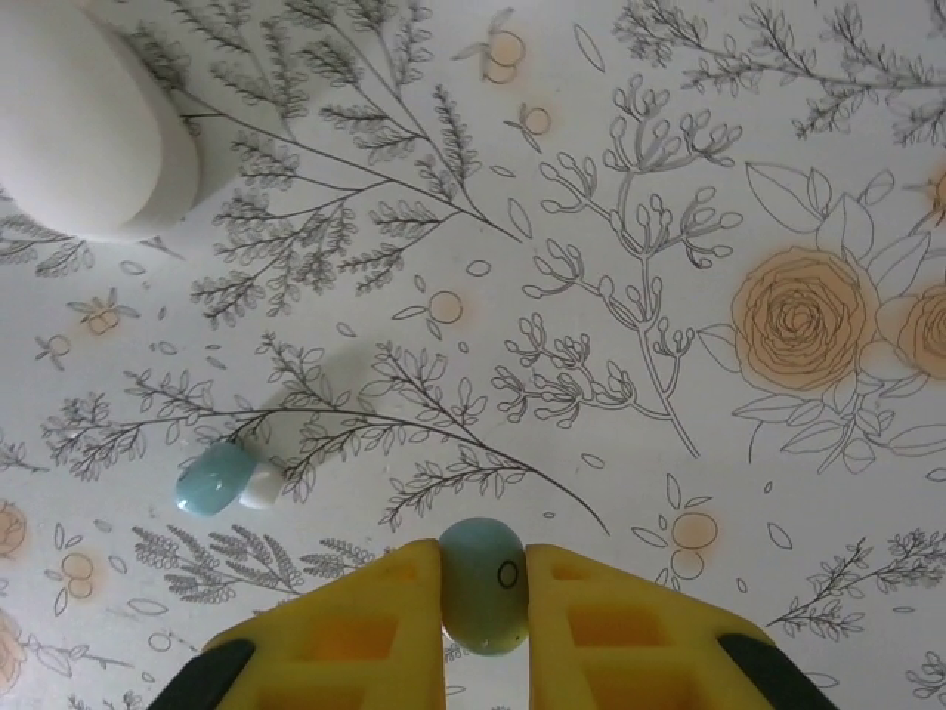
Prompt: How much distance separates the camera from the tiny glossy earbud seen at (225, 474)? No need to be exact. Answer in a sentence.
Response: The distance between the lens and the tiny glossy earbud seen at (225, 474) is 15cm.

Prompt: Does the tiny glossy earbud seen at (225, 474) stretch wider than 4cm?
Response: No.

